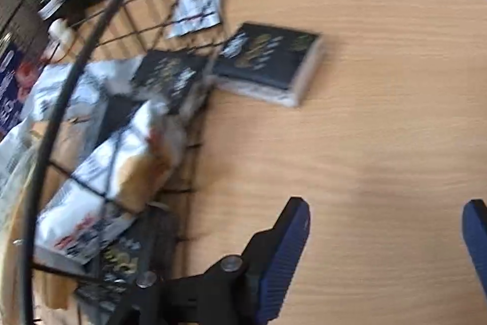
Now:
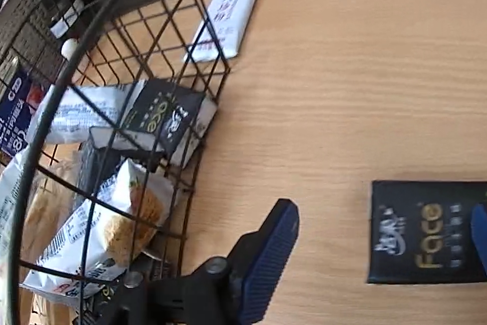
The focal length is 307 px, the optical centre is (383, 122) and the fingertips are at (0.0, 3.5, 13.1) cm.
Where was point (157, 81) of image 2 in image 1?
[157, 52]
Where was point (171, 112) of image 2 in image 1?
[177, 73]
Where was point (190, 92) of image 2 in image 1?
[193, 56]
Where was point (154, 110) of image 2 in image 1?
[159, 74]
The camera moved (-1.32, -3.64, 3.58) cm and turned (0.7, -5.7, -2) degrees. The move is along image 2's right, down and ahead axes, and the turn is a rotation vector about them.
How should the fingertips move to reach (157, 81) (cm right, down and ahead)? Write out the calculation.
Match in image 1: (157, 52)
Lens distortion: too large to triangulate
Depth ≈ 16.8 cm
Right of the camera ≈ -15.5 cm
Down from the camera ≈ -2.8 cm
From the fingertips = (right, down, depth) - fingertips = (-15.5, -2.8, 16.8) - (0.0, 3.5, 13.1) = (-15.5, -6.3, 3.7) cm
Would closing now pinch that exact spot? no
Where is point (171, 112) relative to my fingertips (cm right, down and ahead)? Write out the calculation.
Match in image 1: (177, 73)
Lens distortion: too large to triangulate
Depth ≈ 15.4 cm
Right of the camera ≈ -12.9 cm
Down from the camera ≈ -0.6 cm
From the fingertips = (right, down, depth) - fingertips = (-12.9, -0.6, 15.4) - (0.0, 3.5, 13.1) = (-12.9, -4.1, 2.3) cm
Would closing now pinch that exact spot? no
